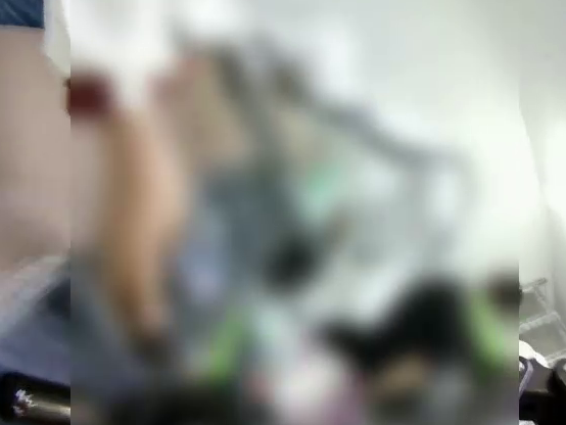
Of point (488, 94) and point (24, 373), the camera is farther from point (488, 94).
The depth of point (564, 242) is 260 cm.
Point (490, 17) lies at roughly 257 cm from the camera.
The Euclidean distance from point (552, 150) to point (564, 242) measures 84 cm.
